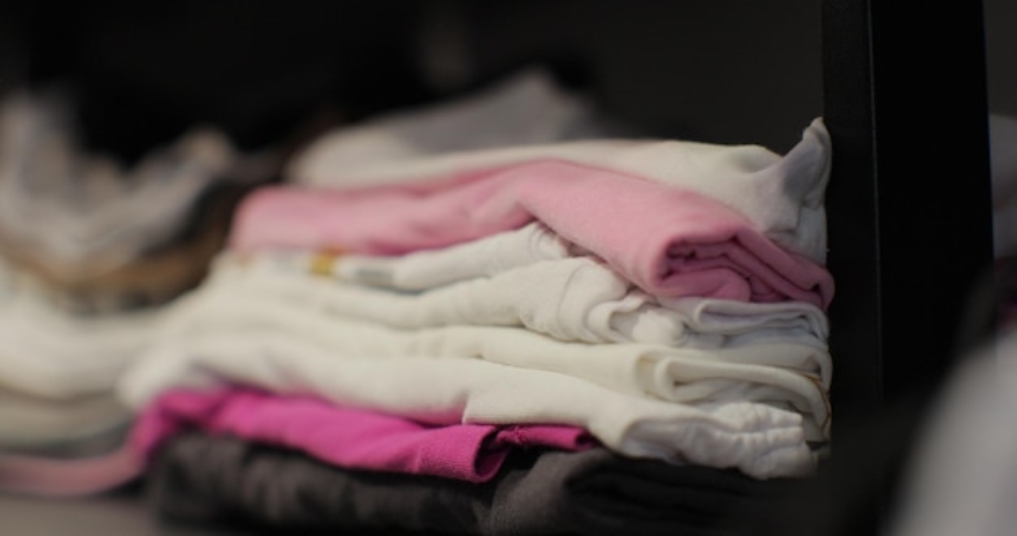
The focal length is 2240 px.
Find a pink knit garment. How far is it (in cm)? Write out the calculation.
Pixel: (558, 200)
Opposite edges: (246, 200), (830, 278)
Size in pixels = sqrt((830 - 246)**2 + (278 - 200)**2) = 589 px
Actual size ~ 25.8 cm
Depth = focal length * actual size / size in pixels = 2240 * 25.8 / 589 = 98.1 cm
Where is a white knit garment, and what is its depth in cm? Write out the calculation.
Pixel: (481, 398)
Opposite edges: (150, 354), (808, 447)
Size in pixels = sqrt((808 - 150)**2 + (447 - 354)**2) = 665 px
Actual size ~ 29.2 cm
Depth = focal length * actual size / size in pixels = 2240 * 29.2 / 665 = 98.4 cm
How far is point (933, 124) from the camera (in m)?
0.94
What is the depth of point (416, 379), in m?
1.04
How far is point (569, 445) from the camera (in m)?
0.92
